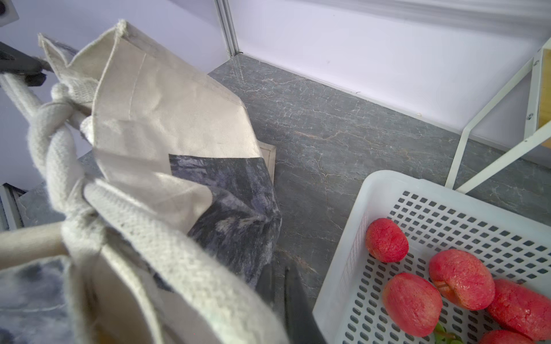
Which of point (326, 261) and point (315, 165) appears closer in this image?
point (326, 261)

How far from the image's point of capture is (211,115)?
216 mm

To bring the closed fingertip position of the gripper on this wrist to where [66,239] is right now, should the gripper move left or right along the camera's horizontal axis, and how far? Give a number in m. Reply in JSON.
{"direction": "left", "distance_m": 0.091}

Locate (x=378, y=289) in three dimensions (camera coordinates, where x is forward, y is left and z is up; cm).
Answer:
(27.4, -14.3, -16.5)

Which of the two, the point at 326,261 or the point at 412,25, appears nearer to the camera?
the point at 326,261

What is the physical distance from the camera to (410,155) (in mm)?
402

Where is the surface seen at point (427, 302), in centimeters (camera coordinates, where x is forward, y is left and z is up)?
(21.1, -16.3, -14.0)

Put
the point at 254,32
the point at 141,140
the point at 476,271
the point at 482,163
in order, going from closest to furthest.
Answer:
the point at 141,140
the point at 476,271
the point at 482,163
the point at 254,32

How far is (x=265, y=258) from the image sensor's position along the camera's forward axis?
239mm

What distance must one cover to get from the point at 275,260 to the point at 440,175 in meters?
0.344

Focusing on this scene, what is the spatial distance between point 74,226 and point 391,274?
13.58 inches

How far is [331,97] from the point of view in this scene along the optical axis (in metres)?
0.532

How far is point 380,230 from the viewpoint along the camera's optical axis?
0.885 ft

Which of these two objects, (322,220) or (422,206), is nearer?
(422,206)

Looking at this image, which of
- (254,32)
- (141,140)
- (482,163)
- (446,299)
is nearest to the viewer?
(141,140)

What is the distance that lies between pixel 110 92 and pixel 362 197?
0.269 meters

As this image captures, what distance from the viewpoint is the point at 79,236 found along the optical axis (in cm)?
8.3

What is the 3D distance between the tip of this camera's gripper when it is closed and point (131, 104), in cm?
16.5

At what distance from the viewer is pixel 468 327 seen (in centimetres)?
24.1

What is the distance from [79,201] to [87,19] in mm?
596

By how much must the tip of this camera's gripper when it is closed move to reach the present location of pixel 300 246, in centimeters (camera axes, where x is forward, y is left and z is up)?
(22.8, -3.8, -7.5)

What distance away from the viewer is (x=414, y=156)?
1.307ft

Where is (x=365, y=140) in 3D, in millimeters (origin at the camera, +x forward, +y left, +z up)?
(435, -196, 52)

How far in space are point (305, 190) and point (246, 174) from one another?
0.550 feet

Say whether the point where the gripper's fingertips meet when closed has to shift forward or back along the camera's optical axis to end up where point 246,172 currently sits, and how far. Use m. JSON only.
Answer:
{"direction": "forward", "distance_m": 0.153}

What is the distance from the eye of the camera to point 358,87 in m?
0.534

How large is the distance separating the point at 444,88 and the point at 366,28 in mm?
210
